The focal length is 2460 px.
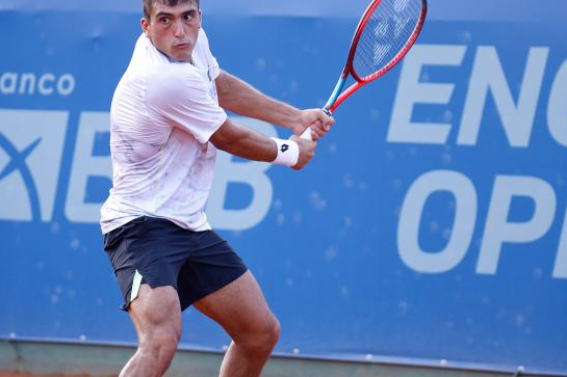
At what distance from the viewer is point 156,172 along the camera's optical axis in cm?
866

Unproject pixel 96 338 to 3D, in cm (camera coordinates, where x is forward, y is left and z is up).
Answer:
(1419, 108, -87)

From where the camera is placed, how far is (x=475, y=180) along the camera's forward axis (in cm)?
1306

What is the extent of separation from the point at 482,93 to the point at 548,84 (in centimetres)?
39

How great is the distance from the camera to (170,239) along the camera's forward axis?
28.3ft

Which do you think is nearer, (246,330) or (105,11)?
(246,330)

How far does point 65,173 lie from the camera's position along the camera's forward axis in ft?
46.6

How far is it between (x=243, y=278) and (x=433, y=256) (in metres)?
4.38

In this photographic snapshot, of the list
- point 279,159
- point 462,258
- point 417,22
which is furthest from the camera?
point 462,258

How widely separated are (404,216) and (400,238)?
121mm

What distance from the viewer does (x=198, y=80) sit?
8.35m

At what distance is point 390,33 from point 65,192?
4.02 m

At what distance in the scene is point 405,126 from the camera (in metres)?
13.3

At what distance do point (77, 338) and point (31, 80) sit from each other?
5.04 ft

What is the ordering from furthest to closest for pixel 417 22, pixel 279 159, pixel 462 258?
pixel 462 258
pixel 417 22
pixel 279 159

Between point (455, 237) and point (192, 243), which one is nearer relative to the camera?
point (192, 243)

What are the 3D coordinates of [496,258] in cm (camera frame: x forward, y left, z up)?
(1300, -113, -37)

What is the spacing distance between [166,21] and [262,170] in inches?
210

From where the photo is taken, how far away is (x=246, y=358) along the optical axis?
901 cm

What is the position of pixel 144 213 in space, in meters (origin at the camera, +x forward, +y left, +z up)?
(8.61, 0.49, -0.09)

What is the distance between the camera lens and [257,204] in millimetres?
13743

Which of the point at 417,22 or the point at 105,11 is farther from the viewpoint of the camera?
the point at 105,11

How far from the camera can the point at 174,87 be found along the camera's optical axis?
826cm
